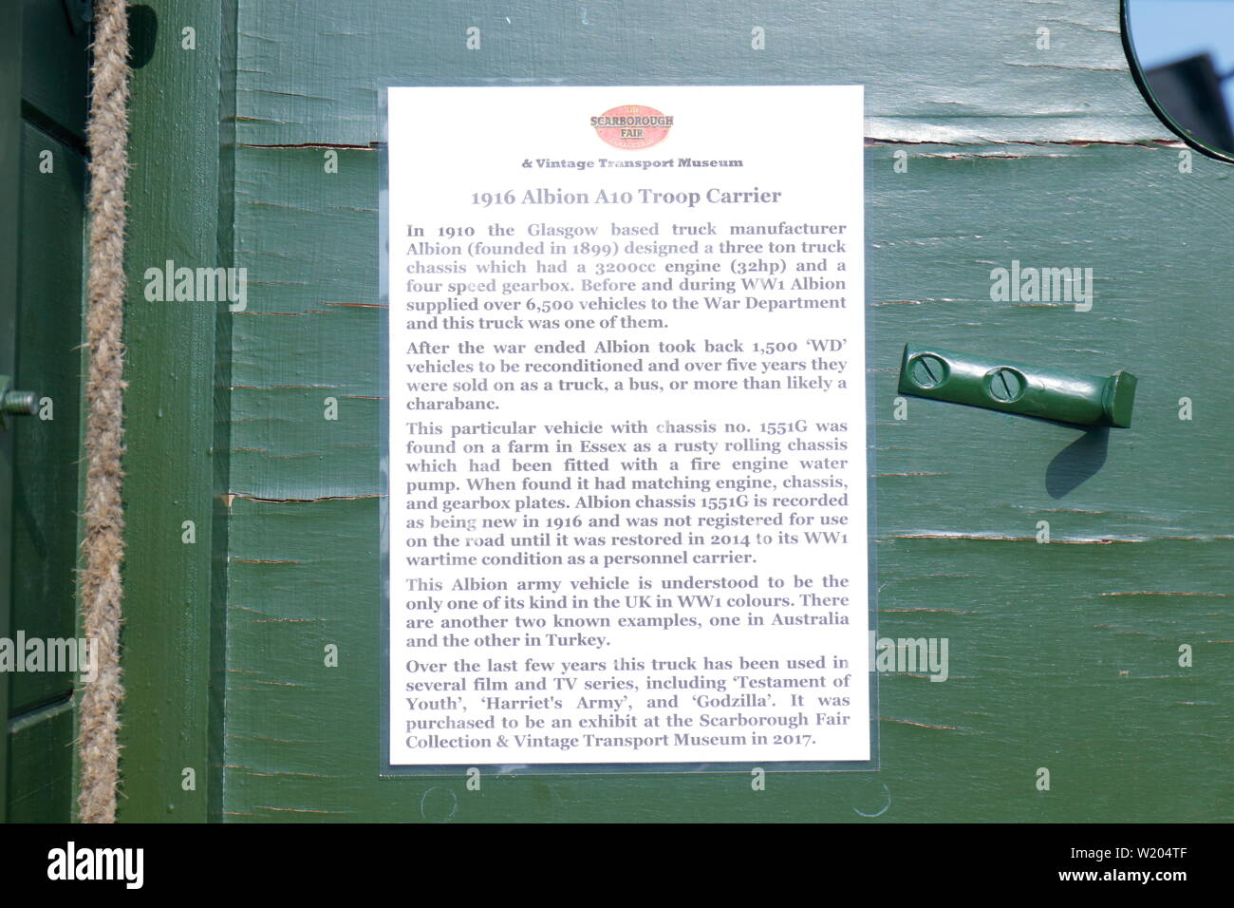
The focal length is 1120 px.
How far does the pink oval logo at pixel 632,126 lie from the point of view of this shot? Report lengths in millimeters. 492 millimeters
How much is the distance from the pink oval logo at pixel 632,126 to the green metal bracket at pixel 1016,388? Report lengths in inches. 8.0 inches
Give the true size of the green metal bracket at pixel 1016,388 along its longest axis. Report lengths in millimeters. 103 millimeters
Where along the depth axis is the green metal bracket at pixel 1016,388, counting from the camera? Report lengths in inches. 19.3 inches
